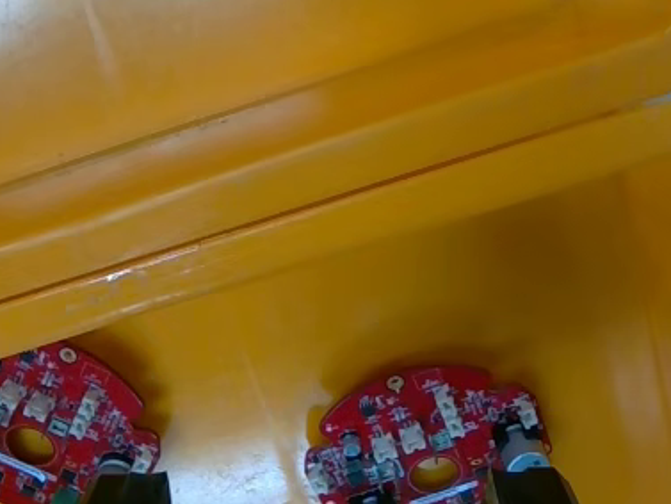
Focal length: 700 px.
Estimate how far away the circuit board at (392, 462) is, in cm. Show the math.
True span ~ 9.0 cm
Edges: (310, 486), (542, 420)
Apparent span = sqrt((542 - 310)**2 + (486 - 420)**2) = 241 px
Distance from the camera = focal length * true span / apparent span = 700 * 9.0 / 241 = 26.1 cm
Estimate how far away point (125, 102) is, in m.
0.24
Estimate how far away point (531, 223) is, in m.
0.25
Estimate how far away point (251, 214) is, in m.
0.18
